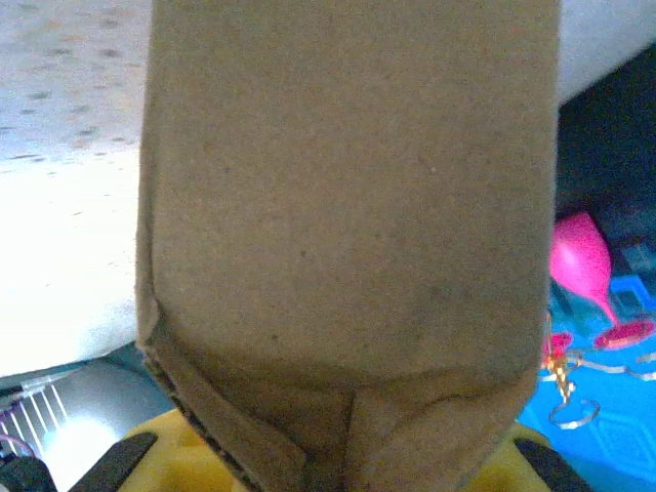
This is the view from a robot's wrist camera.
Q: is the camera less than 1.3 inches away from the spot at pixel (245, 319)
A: no
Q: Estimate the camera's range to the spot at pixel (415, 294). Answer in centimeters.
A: about 5.9 centimeters
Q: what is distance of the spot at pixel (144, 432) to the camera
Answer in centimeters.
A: about 6.4 centimeters
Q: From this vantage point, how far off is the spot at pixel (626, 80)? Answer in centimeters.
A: about 43.1 centimeters
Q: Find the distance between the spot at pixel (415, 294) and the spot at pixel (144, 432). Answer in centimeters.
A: about 4.9 centimeters
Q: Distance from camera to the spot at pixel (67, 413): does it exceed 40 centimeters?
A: yes
